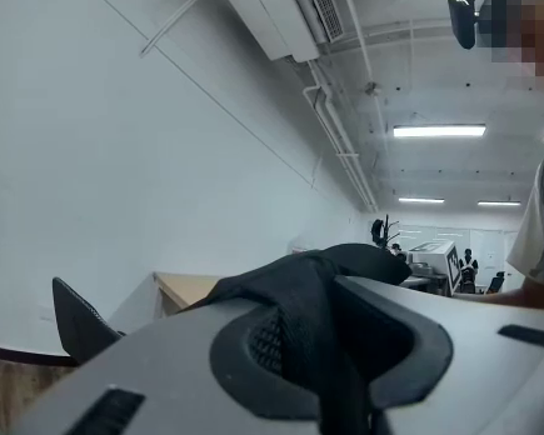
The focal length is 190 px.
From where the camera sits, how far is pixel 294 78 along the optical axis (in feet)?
7.169

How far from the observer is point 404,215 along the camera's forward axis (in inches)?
209.27

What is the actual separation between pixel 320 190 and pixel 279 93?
1768mm

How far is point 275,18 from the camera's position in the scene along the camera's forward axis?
42.50 inches

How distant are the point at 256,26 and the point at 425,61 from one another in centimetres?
213.2

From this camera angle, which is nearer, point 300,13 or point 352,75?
point 300,13

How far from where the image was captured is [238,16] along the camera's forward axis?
52.06 inches

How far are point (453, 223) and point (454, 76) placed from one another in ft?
16.471

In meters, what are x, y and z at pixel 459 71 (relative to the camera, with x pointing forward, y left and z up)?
(1.196, -2.352, 1.844)

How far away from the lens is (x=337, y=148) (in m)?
2.679

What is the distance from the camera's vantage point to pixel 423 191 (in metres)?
4.849

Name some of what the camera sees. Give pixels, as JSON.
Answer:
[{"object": "black strap", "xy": [315, 360]}]

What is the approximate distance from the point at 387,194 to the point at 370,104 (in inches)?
164.32

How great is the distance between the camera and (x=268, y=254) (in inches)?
90.51

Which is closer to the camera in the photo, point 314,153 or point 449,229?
point 314,153

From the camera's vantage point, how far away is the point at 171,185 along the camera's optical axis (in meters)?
1.356

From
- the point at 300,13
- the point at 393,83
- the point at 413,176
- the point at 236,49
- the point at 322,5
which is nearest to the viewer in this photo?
the point at 322,5

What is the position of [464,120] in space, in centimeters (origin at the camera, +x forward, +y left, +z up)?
(186.3, -321.8, 156.1)
